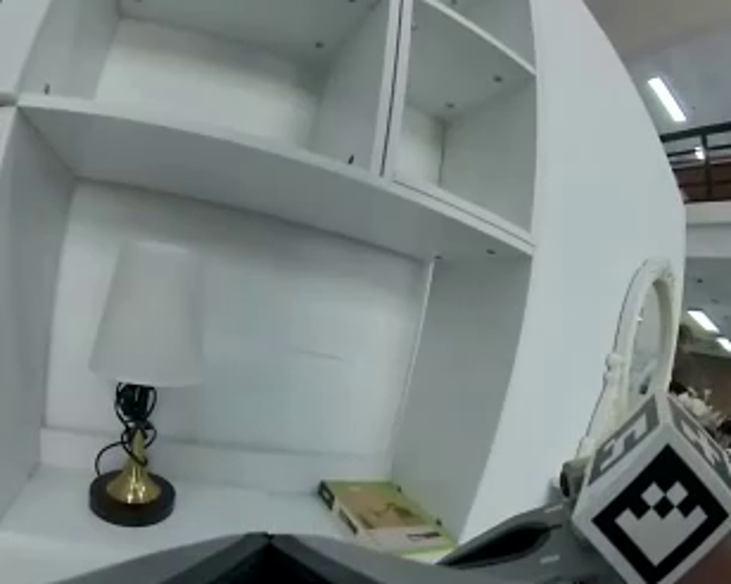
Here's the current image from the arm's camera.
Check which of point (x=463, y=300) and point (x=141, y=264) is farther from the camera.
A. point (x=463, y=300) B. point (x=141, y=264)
A.
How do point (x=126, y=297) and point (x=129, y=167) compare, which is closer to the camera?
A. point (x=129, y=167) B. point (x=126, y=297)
B.
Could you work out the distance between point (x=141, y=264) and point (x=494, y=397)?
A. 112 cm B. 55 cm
B.
